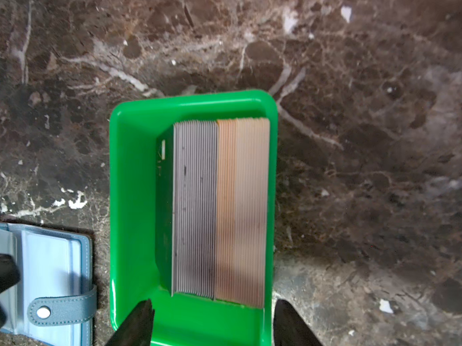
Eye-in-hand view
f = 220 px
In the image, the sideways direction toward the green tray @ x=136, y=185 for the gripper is left.
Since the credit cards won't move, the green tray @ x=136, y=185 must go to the right in the image to meet it.
